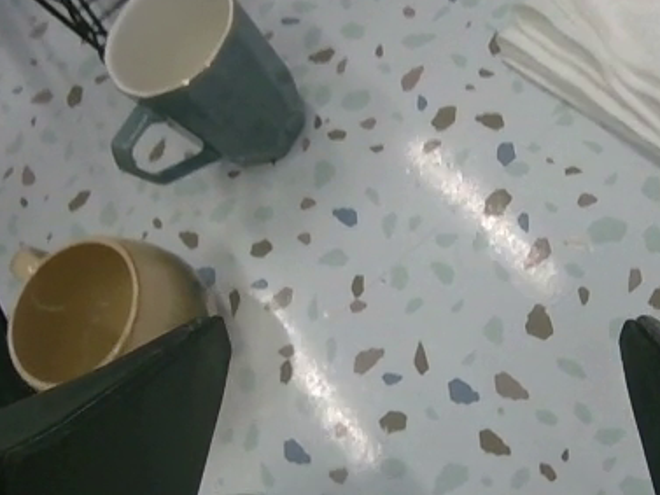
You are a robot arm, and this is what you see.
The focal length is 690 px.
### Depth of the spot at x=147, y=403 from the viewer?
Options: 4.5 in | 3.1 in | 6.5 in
4.5 in

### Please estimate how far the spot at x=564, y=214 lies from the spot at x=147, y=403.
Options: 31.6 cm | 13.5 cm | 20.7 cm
31.6 cm

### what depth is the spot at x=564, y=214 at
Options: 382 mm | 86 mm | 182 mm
382 mm

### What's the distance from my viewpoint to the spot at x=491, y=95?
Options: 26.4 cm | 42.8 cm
42.8 cm

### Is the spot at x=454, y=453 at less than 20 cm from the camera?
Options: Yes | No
No

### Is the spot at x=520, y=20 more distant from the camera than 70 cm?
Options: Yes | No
No

